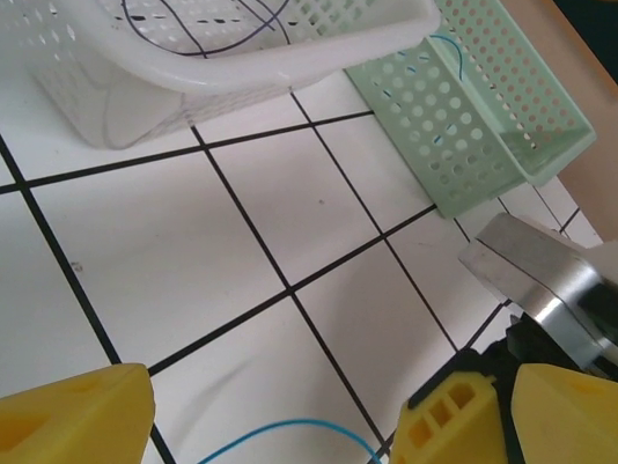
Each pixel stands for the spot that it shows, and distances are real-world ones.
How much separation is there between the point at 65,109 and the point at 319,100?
198 mm

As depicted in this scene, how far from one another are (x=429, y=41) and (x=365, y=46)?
0.14m

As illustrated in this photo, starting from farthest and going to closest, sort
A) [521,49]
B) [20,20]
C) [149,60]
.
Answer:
[521,49] > [20,20] > [149,60]

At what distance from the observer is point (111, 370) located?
0.09 m

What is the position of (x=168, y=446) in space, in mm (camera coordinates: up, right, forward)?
(-89, -58, 193)

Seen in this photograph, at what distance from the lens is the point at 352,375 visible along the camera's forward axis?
0.859 feet

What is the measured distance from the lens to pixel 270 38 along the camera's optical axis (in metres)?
0.35

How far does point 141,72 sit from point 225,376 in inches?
5.62

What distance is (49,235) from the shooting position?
20.3 centimetres

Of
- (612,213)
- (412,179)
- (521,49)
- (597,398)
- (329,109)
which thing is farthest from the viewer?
(612,213)

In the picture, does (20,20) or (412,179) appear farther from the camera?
(412,179)

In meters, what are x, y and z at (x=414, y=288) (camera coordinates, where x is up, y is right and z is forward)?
(-0.041, 0.076, 0.327)

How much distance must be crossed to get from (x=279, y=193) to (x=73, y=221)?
0.400ft

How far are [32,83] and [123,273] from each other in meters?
0.11

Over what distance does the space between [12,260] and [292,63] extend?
140mm

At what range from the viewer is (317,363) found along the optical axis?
0.25 m

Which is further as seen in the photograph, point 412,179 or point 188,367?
point 412,179

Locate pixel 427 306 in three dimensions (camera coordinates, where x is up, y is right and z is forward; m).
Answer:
(-0.053, 0.085, 0.328)

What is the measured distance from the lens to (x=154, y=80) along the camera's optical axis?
0.461 feet

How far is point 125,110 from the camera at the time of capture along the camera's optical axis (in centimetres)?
18.8

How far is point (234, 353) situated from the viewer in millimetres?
228

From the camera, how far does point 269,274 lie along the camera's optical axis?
261mm

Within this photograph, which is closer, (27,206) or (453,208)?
(27,206)
